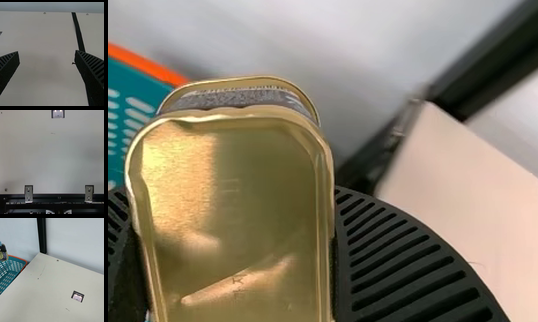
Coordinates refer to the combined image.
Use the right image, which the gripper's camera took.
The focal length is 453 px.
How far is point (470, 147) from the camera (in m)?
0.403
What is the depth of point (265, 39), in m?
0.520
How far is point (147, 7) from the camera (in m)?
0.566
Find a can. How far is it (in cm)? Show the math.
Location: (239, 273)
Opposite edges: (143, 261), (328, 246)
Apparent span = sqrt((328 - 143)^2 + (261 - 246)^2) = 186 px
True span: about 4.5 cm
Depth = focal length * true span / apparent span = 453 * 4.5 / 186 = 11.0 cm
